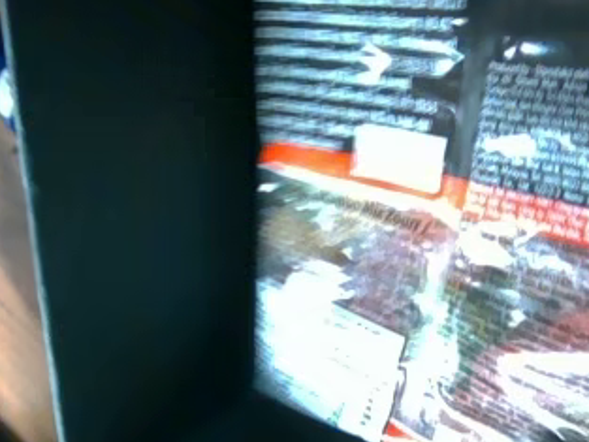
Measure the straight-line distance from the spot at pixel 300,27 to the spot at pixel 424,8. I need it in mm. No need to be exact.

34 mm.

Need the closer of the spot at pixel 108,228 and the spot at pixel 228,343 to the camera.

The spot at pixel 108,228.

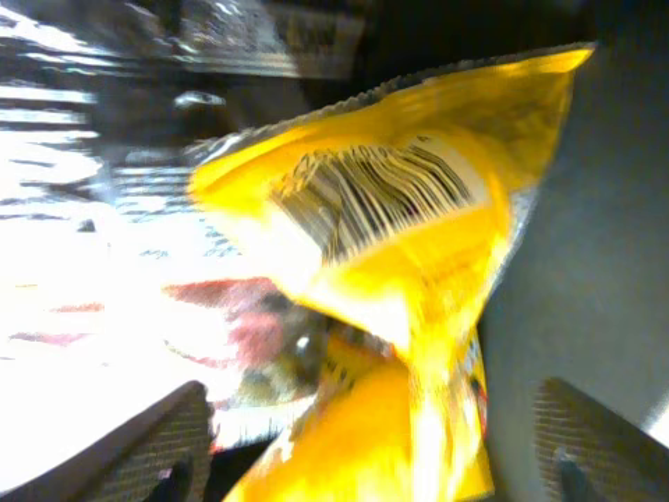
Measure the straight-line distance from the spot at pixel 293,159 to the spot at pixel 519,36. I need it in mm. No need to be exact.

79 mm.

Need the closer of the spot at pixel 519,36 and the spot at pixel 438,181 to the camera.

The spot at pixel 438,181.

